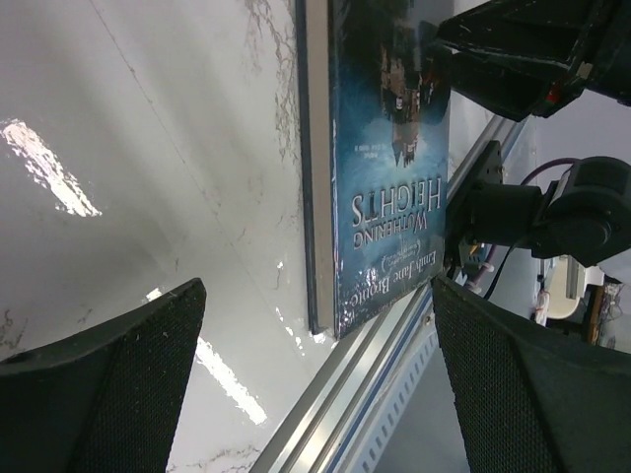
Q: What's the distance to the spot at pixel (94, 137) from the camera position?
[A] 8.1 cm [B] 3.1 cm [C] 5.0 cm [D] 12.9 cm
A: [D] 12.9 cm
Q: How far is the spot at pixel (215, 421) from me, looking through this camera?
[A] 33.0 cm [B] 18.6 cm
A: [B] 18.6 cm
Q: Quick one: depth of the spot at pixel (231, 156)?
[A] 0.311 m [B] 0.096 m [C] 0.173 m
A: [C] 0.173 m
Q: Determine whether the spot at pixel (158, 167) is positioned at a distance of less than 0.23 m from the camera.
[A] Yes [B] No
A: [A] Yes
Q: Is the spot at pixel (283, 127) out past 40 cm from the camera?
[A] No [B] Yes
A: [A] No
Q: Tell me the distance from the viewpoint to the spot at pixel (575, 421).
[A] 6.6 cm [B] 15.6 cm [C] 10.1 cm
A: [A] 6.6 cm
